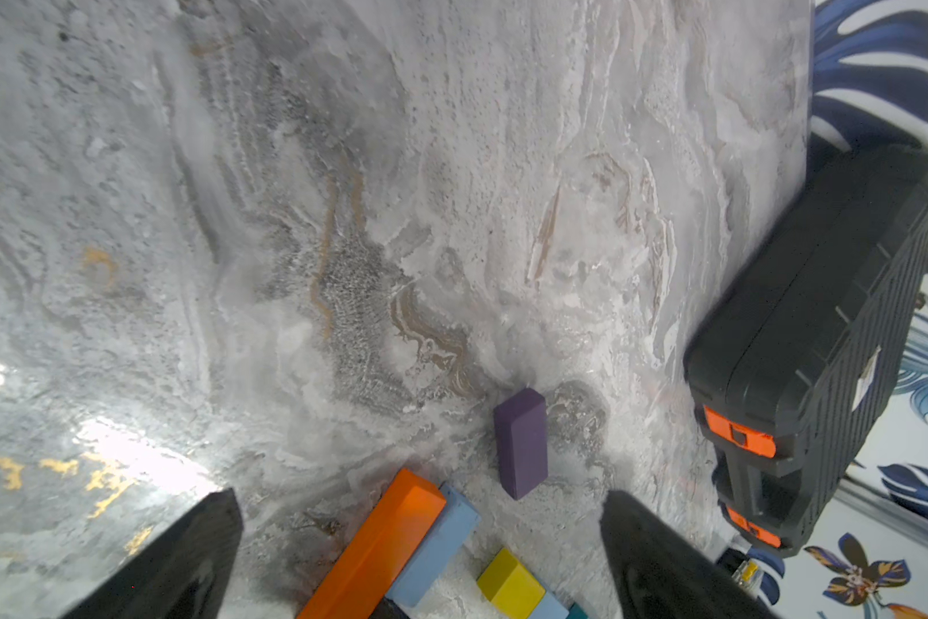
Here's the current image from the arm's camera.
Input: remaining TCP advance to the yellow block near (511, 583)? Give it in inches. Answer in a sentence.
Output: The fingertips would come level with the yellow block near (511, 583) after a forward move of 3.5 inches.
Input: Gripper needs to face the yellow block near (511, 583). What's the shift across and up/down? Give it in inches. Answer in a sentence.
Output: Centering the claw on the yellow block near (511, 583) means moving it 2.5 inches to the right and 7.6 inches down.
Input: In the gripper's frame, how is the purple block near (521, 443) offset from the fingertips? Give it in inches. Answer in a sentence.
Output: In the end effector's own frame, reaching the purple block near (521, 443) takes a move of 2.4 inches to the right, 3.3 inches down and 4.1 inches forward.
